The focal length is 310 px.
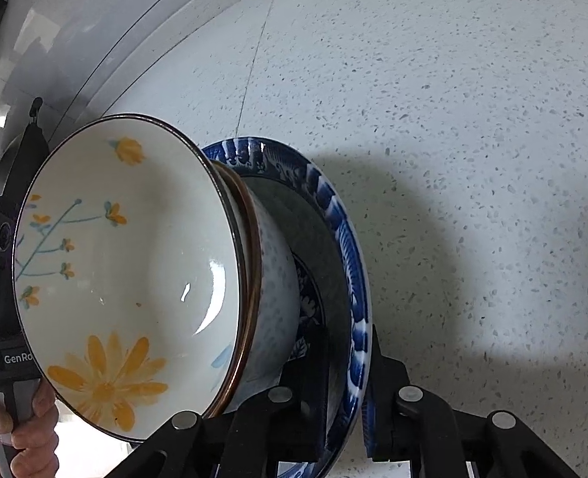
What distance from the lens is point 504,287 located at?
0.10 meters

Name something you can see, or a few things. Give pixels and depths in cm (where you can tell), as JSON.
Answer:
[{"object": "speckled bowl", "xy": [274, 289]}, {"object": "flower bowl", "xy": [133, 269], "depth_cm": 13.3}]

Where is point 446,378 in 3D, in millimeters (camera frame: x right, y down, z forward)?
(57, 53, 99)

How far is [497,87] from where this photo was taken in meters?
0.12

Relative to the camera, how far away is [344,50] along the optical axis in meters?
0.19

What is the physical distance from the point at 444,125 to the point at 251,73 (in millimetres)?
175

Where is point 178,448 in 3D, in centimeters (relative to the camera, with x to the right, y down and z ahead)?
(-3.0, 4.9, 5.8)

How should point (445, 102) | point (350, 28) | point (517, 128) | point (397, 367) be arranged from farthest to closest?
point (350, 28) → point (445, 102) → point (517, 128) → point (397, 367)

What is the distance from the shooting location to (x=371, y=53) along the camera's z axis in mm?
172

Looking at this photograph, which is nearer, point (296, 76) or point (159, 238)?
point (159, 238)

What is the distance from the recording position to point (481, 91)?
0.406 ft

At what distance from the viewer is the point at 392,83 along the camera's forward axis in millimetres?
155

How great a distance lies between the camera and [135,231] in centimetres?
13.1

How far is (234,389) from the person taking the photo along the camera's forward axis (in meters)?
0.09

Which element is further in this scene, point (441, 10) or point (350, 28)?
point (350, 28)

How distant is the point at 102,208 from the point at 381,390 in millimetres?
137

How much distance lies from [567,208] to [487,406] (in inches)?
3.37

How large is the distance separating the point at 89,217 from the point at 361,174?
0.14 meters
